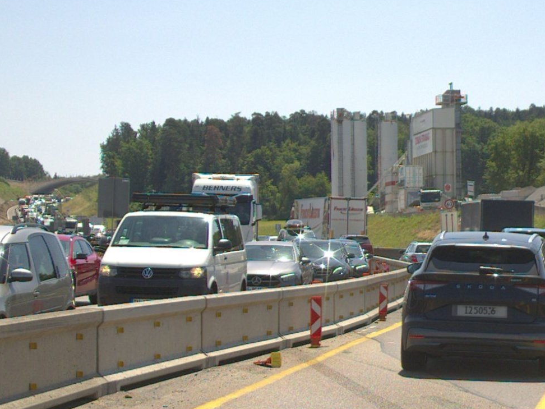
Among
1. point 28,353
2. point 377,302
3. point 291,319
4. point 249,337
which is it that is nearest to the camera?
point 28,353

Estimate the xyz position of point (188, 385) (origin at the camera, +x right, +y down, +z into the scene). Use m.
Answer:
(-0.82, 1.76, 18.90)

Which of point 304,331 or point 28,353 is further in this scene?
point 304,331

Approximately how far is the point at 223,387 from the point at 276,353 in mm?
5272

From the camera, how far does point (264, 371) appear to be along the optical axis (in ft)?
68.8

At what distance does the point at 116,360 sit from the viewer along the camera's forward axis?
58.7 ft

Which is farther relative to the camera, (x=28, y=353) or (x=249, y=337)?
(x=249, y=337)

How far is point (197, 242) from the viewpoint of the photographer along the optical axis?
31876 millimetres

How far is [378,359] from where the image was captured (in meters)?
23.3

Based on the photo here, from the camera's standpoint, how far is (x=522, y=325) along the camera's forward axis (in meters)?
20.1

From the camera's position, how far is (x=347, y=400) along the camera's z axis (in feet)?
57.4

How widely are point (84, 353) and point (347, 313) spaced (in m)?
12.8

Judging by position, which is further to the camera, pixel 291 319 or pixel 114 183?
pixel 114 183

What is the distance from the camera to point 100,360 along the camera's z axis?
17.3 m

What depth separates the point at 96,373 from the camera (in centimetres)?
1687

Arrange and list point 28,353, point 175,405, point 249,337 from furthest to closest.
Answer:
point 249,337 > point 175,405 > point 28,353

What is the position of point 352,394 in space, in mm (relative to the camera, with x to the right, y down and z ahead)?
(759, 1795, 18238)

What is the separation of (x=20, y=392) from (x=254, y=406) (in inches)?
105

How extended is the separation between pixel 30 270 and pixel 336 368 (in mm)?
3597

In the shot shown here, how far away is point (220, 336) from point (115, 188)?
2226 inches

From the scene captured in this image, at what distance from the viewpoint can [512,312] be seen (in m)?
20.2

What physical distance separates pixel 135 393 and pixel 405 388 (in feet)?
9.28

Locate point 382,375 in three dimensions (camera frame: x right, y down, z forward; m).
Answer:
(1.19, 1.84, 20.79)
